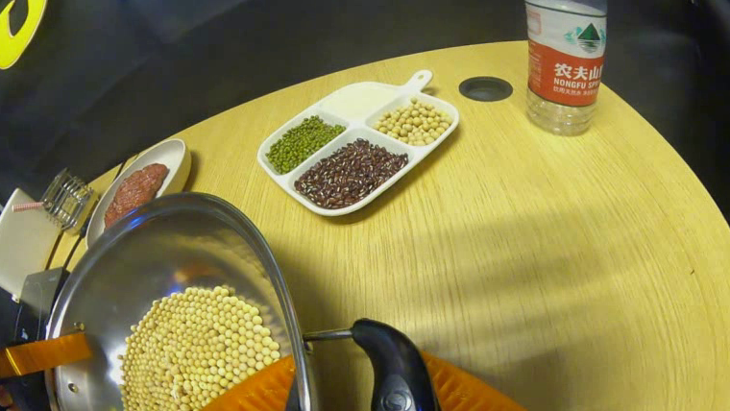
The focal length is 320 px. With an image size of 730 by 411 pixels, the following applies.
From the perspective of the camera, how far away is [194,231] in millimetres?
191

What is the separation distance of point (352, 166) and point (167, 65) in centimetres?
42.2

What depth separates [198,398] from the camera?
0.473 ft

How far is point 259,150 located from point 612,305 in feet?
1.015

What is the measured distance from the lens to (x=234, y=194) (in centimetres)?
28.0

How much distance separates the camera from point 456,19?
35.4cm

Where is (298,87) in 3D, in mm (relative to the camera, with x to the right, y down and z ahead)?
(-98, -199, 419)

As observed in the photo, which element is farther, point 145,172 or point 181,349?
point 145,172

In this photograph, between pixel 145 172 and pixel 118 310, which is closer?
pixel 118 310

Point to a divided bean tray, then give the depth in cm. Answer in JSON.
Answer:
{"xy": [348, 101], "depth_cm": 30.2}

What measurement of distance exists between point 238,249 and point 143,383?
0.164 m

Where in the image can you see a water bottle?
[564, 38]

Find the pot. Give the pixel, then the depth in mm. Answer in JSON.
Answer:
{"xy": [171, 258], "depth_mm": 206}

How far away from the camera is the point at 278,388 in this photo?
0.311 feet

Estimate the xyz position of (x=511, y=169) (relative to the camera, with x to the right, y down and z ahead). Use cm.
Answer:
(10.3, -3.0, 19.9)

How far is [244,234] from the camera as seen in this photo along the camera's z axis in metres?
0.147

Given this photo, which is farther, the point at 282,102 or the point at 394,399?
the point at 282,102

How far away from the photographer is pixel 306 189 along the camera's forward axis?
22.5cm

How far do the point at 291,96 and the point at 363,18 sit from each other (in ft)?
0.541

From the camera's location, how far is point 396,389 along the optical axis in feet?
0.272
